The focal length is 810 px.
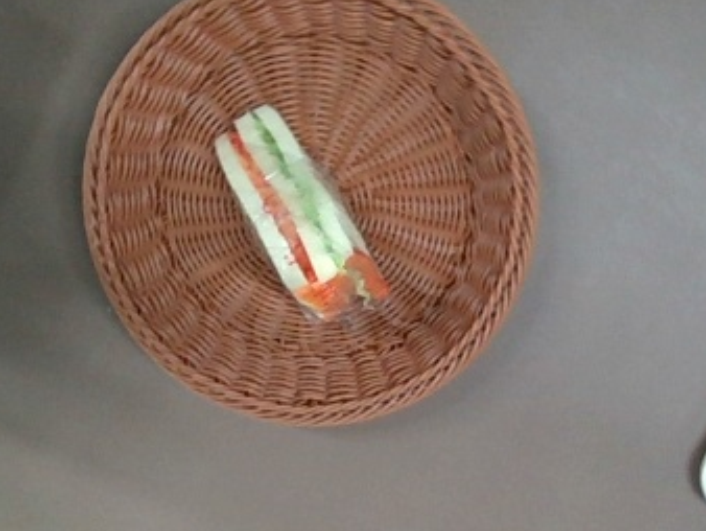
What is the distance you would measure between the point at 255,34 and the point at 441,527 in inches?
15.26

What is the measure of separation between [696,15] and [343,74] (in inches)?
9.38

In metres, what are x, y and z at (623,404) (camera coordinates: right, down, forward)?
(0.204, 0.105, 0.600)

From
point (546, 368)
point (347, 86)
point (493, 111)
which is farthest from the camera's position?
point (546, 368)

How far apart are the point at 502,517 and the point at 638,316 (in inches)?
7.34

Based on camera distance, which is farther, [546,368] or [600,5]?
[546,368]

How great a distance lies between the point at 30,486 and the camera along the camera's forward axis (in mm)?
632

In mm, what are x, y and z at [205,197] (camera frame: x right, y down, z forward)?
(-102, -46, 574)

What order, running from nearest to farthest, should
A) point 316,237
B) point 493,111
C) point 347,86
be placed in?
1. point 316,237
2. point 493,111
3. point 347,86

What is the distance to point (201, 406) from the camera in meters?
0.615

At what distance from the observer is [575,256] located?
0.584m

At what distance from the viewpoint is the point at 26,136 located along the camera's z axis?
58.9 cm

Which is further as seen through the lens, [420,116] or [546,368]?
[546,368]

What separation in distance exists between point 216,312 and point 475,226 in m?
0.194

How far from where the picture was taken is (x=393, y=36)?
533 millimetres

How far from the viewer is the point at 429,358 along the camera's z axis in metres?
0.553

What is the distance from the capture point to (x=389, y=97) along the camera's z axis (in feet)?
1.823

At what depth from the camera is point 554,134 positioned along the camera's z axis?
572 mm

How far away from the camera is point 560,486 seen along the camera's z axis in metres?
0.612

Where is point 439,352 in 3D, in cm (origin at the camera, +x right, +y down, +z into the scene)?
(5.9, 6.0, 55.1)

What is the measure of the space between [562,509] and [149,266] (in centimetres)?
36.2

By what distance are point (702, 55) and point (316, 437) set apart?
0.384m

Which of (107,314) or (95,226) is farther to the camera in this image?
(107,314)
